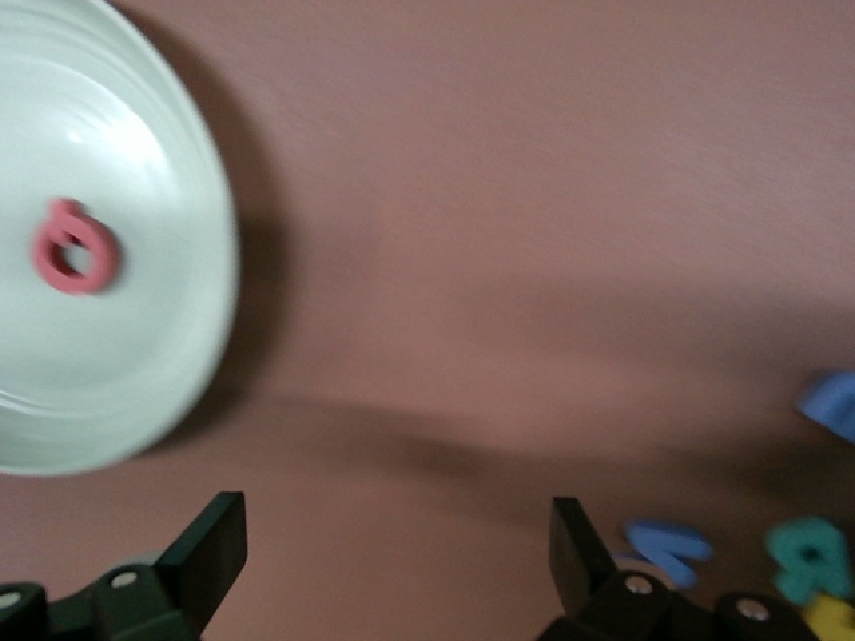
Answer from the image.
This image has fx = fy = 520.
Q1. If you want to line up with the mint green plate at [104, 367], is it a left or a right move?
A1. Left.

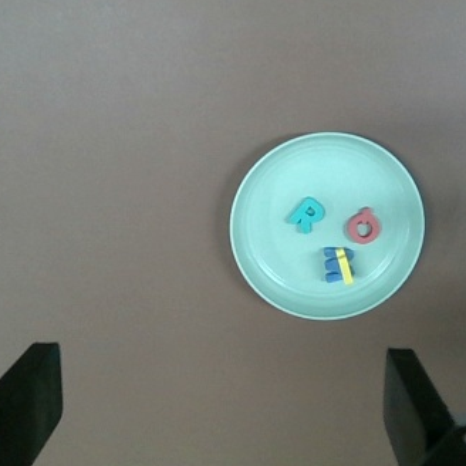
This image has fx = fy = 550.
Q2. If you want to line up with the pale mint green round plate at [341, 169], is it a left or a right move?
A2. Right.

